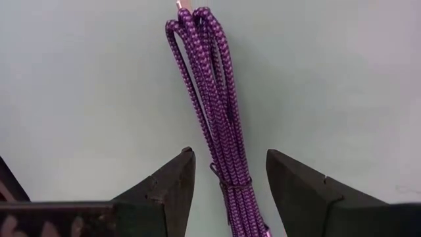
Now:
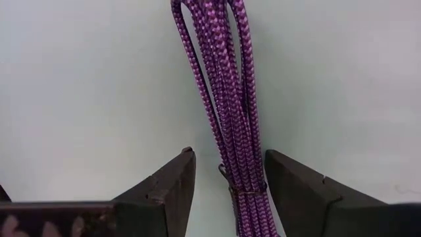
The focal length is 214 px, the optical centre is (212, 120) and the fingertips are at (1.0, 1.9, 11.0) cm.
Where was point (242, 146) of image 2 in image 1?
[228, 147]
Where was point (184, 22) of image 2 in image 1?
[177, 44]
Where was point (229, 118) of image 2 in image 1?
[215, 124]
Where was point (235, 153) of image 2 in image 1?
[223, 153]
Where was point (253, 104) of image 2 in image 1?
[235, 112]
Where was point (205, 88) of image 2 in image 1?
[196, 99]
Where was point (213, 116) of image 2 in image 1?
[204, 122]
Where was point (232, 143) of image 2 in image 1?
[220, 145]
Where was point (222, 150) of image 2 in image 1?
[212, 151]
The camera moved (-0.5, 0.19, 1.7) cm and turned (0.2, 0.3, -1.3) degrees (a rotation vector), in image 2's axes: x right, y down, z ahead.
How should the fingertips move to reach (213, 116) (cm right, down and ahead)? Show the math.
In image 1: (204, 122)
Lens distortion: small
With the camera's turn undone = (204, 122) rotated by (-0.2, -0.3, 1.3) degrees = (203, 123)
Shift in x = 203 − 213 = -10 px
Pixels from centre = 203 − 212 = -9 px
Depth = (focal length × move right − pixels from centre × move ahead) ÷ shift = (214 × (-0.5) − (-9) × 1.7) ÷ (-10) = (-107 − (-15.3)) ÷ (-10) = -91.7 ÷ (-10) = 9.2 cm
Right of the camera = (x − centre x) × depth ÷ focal length = (213 − 212) × 9.2 ÷ 214 = 0.0 cm
Down from the camera = (y − centre y) × depth ÷ focal length = (116 − 120) × 9.2 ÷ 214 = -0.2 cm
Offset = (right, down, depth) − fingertips = (0.0, -0.2, 9.2) − (1.0, 1.9, 11.0) = (-1.0, -2.1, -1.8) cm
Between the fingers? no
